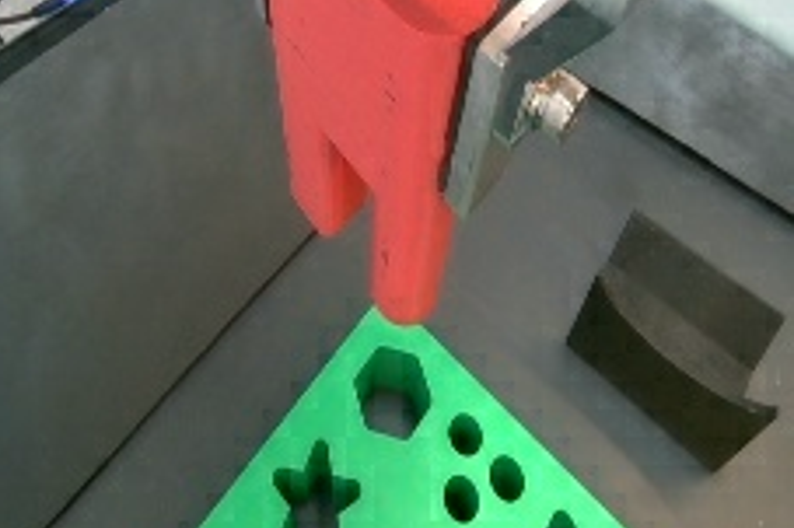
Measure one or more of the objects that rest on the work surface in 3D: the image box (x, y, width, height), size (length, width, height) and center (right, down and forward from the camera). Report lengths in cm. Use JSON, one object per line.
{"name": "black curved block", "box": [567, 213, 217, 256], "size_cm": [11.8, 11.0, 6.3], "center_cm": [21.6, 1.7, 45.2]}

